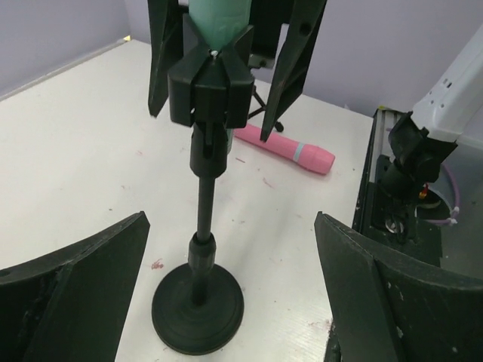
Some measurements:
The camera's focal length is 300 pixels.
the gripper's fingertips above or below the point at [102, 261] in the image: above
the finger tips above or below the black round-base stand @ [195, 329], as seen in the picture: above
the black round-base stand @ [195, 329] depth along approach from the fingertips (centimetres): 0.5
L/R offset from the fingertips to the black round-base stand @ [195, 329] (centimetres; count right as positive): -4.8
